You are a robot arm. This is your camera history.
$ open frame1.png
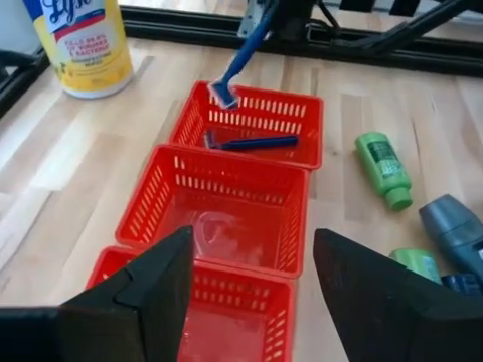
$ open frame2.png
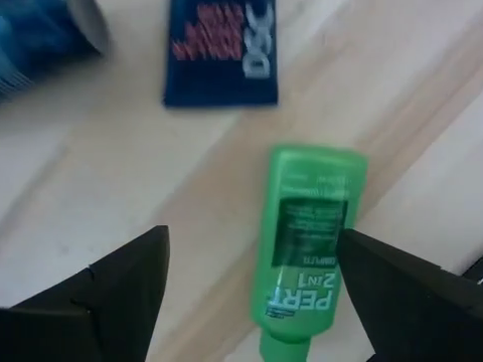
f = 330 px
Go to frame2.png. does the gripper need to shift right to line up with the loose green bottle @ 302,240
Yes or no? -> yes
